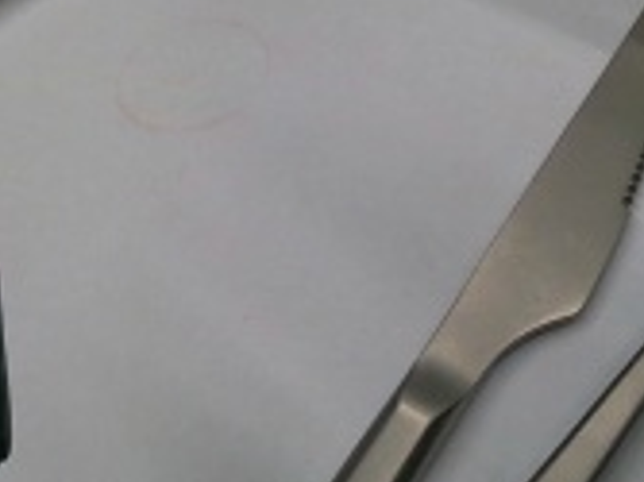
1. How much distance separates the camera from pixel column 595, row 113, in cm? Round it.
Roughly 18 cm
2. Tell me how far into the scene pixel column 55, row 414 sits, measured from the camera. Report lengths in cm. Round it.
Roughly 16 cm
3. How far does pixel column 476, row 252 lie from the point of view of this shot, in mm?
Roughly 163 mm
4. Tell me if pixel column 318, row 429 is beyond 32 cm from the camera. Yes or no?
No
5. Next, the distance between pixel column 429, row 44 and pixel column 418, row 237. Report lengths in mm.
Roughly 56 mm
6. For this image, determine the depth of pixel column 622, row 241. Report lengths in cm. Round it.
Roughly 16 cm
